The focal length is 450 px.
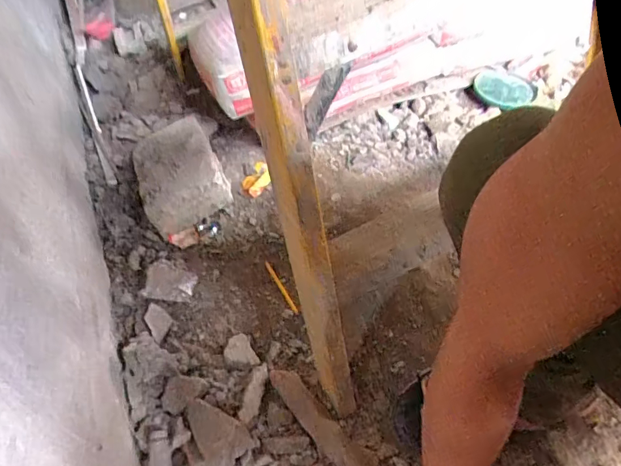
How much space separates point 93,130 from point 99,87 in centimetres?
17.5

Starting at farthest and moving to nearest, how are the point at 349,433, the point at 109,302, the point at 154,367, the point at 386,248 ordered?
the point at 109,302, the point at 154,367, the point at 349,433, the point at 386,248

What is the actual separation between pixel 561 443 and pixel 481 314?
0.42 m

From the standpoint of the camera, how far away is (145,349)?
810mm

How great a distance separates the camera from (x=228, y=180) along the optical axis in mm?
1113

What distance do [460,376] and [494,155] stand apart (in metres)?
0.20

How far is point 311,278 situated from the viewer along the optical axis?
0.56 m

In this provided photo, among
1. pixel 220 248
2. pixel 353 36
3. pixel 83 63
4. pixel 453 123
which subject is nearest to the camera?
pixel 353 36

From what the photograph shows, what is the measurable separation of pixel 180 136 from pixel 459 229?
89.5 centimetres

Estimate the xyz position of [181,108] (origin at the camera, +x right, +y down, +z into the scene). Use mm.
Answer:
(-403, -387, 1388)

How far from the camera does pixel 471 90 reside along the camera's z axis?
122.9 cm

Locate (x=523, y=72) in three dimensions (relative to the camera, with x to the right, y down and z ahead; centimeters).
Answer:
(59.4, -44.5, 124.1)

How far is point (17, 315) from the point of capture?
21.50 inches

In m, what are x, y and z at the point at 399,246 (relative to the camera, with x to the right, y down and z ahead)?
(0.120, 0.019, 0.602)

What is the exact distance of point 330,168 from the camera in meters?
1.07

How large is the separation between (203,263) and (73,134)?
0.51 meters

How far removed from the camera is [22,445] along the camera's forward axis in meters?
0.46

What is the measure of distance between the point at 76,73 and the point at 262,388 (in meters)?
1.12

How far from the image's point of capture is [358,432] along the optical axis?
0.70 metres

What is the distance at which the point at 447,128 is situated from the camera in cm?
111.5

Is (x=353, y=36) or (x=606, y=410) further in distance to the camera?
(x=606, y=410)

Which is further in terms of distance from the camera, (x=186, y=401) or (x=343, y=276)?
(x=186, y=401)

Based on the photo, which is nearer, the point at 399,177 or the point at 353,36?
the point at 353,36
